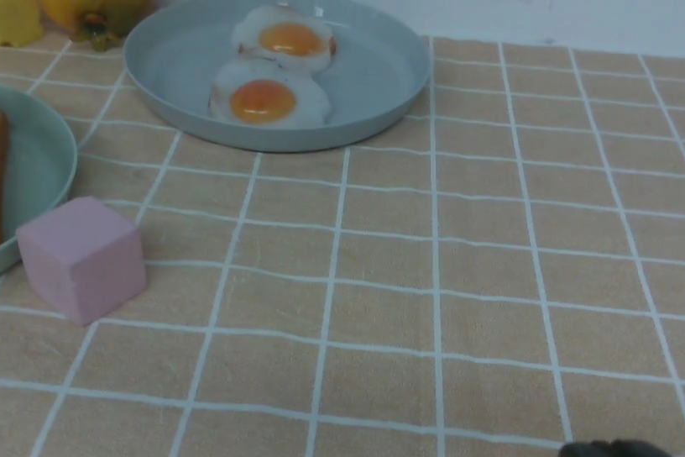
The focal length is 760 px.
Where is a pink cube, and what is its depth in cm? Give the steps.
Pixel: (81, 249)
Edges: (32, 286), (139, 231)
Span in the image = sqrt((139 - 32)**2 + (286 - 231)**2) = 120 px
True span ~ 5.2 cm
Distance from the camera = focal length * true span / span in the image = 760 * 5.2 / 120 = 32.9 cm
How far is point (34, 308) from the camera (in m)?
0.322
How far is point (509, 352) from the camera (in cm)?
31.6
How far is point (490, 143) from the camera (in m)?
0.434
